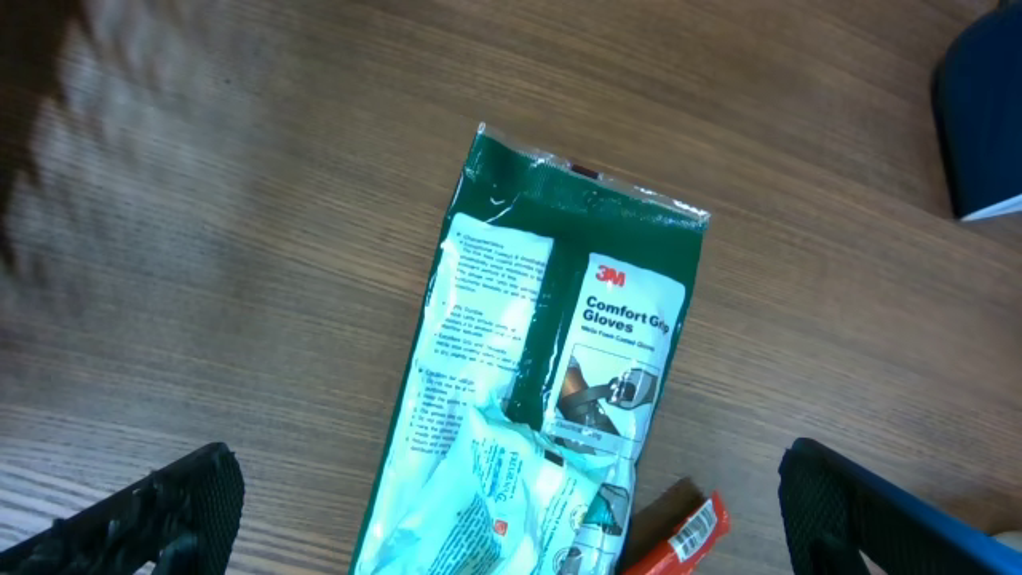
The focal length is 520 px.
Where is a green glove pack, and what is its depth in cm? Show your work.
Position in the image: (551, 417)
Edges: (412, 349), (654, 414)
Span in the image = √((654 - 412)² + (414 - 349)²) = 251 px
Real span ≈ 12.4 cm
Depth = focal length × real span / span in the image = 520 × 12.4 / 251 = 25.7 cm
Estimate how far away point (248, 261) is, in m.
0.242
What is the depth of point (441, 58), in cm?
26.6
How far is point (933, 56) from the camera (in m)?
0.327
